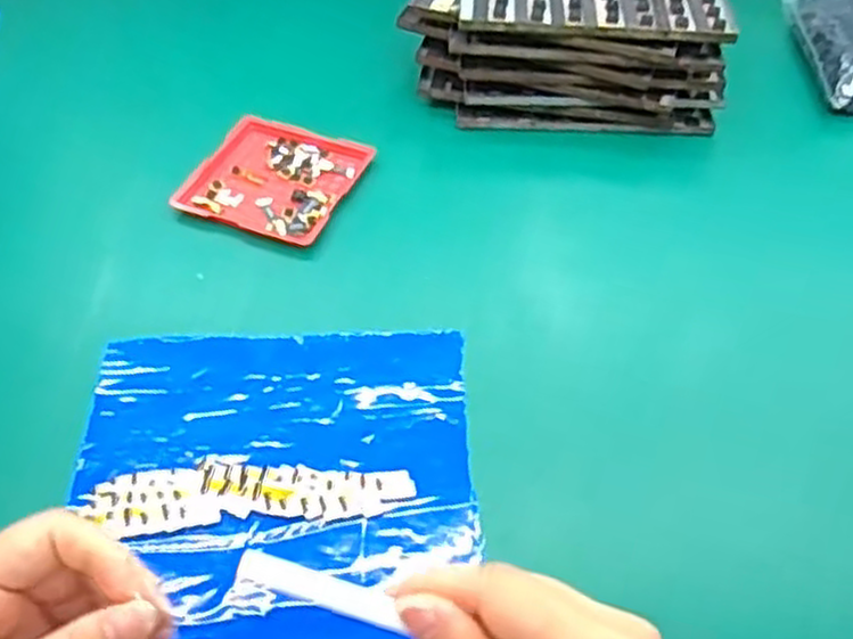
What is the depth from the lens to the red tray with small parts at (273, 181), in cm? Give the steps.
Edges: (170, 204), (375, 150)
Physical size parallel to the image plane ≈ 13.8 cm
Size in the image = sqrt((375 - 170)^2 + (204 - 150)^2) = 212 px
Focal length ≈ 840 px
Depth = focal length * physical size / size in the image = 840 * 13.8 / 212 = 54.7 cm
